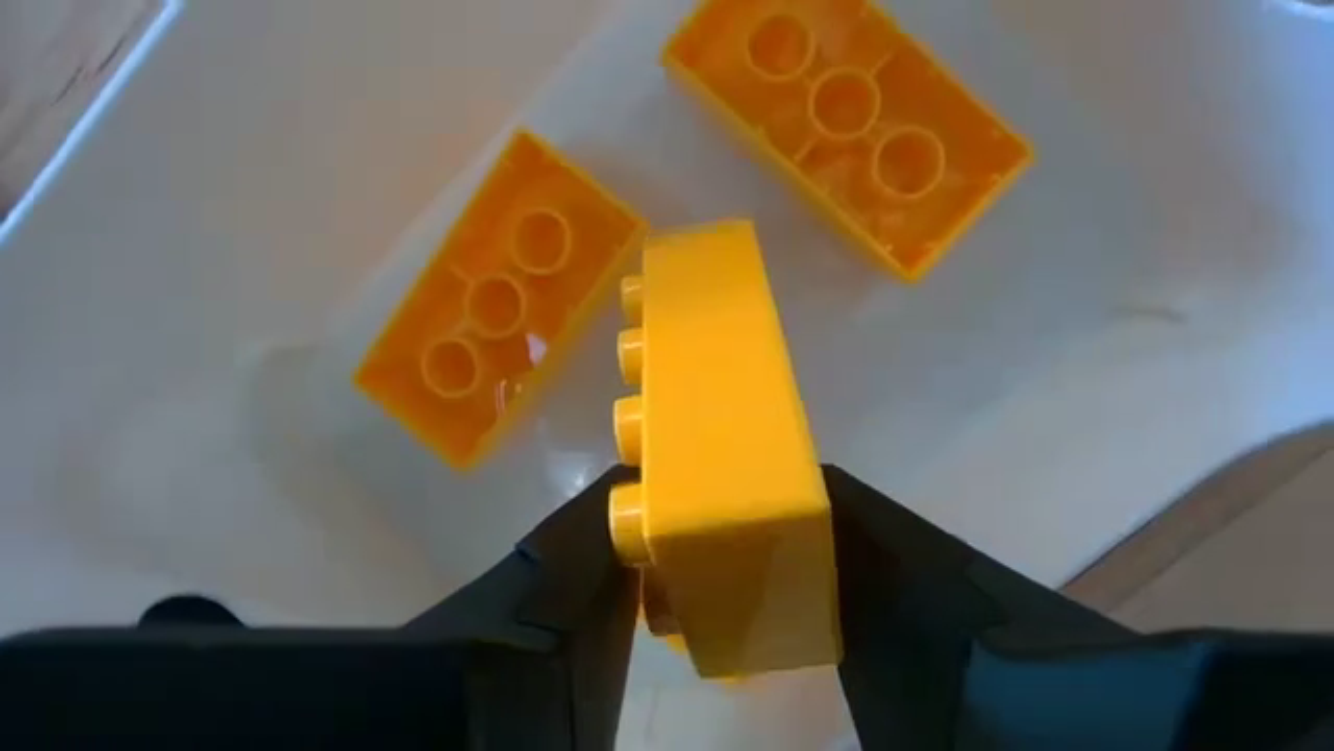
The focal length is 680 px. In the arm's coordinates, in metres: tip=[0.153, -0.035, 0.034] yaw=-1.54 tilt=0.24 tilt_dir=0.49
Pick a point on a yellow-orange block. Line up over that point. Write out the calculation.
Yellow-orange block: at (488, 322)
Going straight down, the gripper lands at: (734, 499)
Offset right in the image: about -0.052 m
Offset up in the image: about 0.028 m
Image right, in the arm's axes = (cos(yaw), sin(yaw)) = (cos(-1.54), sin(-1.54)) = (0.031, -1.000)
Image up, in the arm's axes = (-sin(yaw), cos(yaw)) = (1.000, 0.031)
Move = offset right * image right + offset up * image up = -0.052 * (0.031, -1.000) + 0.028 * (1.000, 0.031) = (0.026, 0.053) m
New position = tip + move = (0.153, -0.035) + (0.026, 0.053) = (0.179, 0.018) m
Length of the move = sqrt(0.026^2 + 0.053^2) = 0.059 m
Lined up before moving (within 0.02 m)? 0.059 >= 0.02, so no
